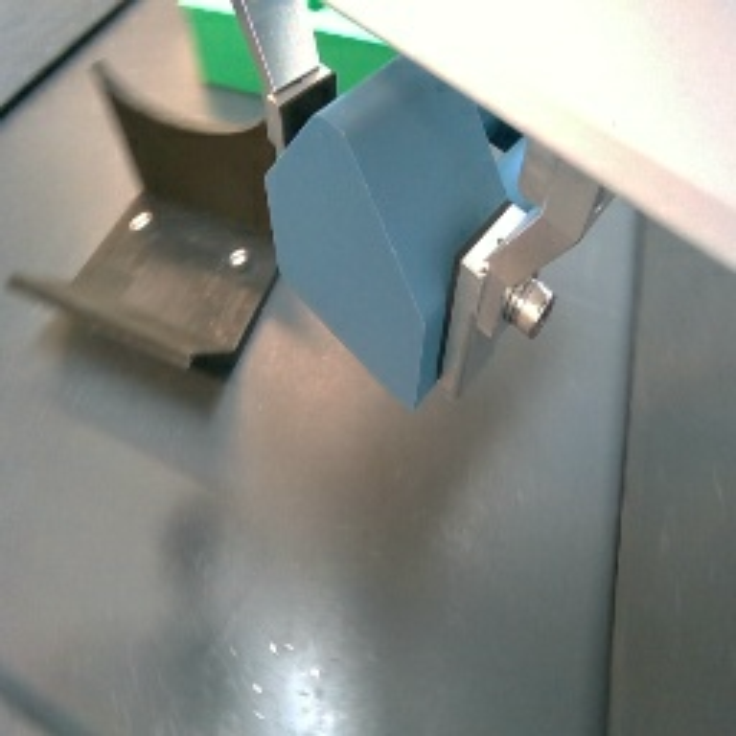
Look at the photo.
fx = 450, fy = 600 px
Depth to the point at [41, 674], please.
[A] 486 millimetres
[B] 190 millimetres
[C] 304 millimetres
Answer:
[B] 190 millimetres
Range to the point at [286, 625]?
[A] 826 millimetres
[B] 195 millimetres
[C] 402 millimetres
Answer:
[B] 195 millimetres
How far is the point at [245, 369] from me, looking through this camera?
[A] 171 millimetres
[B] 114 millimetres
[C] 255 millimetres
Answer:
[C] 255 millimetres
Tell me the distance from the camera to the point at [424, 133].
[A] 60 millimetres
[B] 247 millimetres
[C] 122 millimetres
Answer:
[C] 122 millimetres
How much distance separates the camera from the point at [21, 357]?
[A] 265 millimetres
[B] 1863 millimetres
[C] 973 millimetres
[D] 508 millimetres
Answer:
[A] 265 millimetres
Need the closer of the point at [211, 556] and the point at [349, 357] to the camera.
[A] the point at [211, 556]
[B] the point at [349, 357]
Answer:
[A] the point at [211, 556]
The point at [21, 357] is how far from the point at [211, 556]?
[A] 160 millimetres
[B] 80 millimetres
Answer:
[A] 160 millimetres
